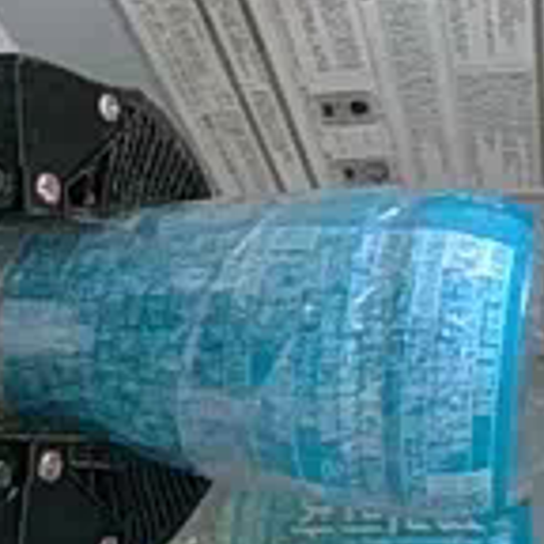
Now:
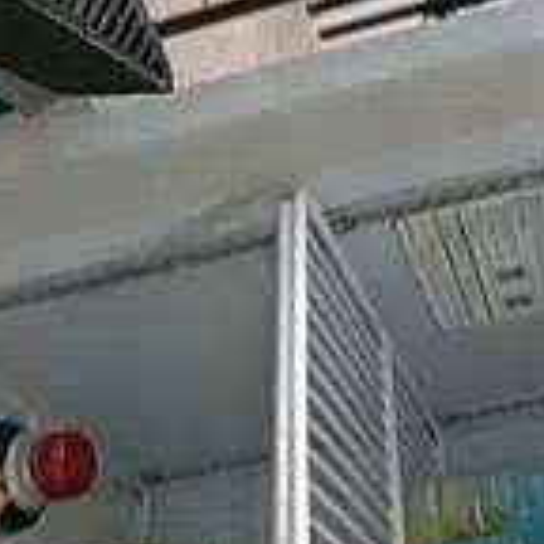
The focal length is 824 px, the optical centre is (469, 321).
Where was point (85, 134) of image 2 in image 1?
out of view
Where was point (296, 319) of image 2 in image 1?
out of view
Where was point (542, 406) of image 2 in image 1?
hidden
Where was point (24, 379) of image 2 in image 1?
out of view
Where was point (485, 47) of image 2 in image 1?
out of view
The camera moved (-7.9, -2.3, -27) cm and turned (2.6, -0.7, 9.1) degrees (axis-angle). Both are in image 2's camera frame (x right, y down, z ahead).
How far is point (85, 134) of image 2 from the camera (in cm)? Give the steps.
In image 1: out of view, so can't triangulate
Depth ≈ 44.7 cm
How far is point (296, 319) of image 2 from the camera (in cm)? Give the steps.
In image 1: out of view, so can't triangulate
Depth ≈ 40.5 cm
